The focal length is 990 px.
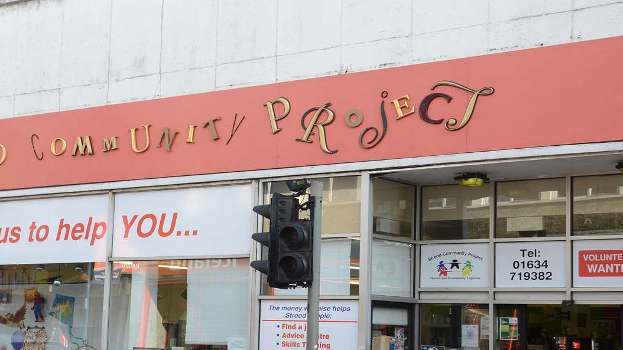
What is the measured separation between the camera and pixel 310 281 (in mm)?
9616

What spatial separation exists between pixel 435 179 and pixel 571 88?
2.51 metres

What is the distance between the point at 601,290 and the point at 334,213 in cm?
353

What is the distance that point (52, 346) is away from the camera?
1580 cm

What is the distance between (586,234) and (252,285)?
14.6 ft

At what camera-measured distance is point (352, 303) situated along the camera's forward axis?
1303cm

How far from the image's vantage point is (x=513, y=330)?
44.6ft

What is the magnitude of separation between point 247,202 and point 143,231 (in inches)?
77.4

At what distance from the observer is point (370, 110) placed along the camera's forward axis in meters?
13.2

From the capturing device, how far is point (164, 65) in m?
15.1

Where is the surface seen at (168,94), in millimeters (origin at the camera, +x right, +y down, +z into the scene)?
(-2154, -1223, 14949)

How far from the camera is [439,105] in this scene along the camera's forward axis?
499 inches

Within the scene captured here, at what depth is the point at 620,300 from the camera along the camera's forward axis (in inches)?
498

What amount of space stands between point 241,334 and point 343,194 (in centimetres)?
250

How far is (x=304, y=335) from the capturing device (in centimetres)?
1329

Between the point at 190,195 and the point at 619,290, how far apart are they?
6.04 metres

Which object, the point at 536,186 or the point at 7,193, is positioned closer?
the point at 536,186

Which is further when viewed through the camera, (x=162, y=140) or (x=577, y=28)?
(x=162, y=140)

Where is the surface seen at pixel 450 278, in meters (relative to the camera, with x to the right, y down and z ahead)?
(1.93, 1.45, 13.99)

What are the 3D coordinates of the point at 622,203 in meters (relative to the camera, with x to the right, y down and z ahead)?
(3.92, 0.37, 12.93)
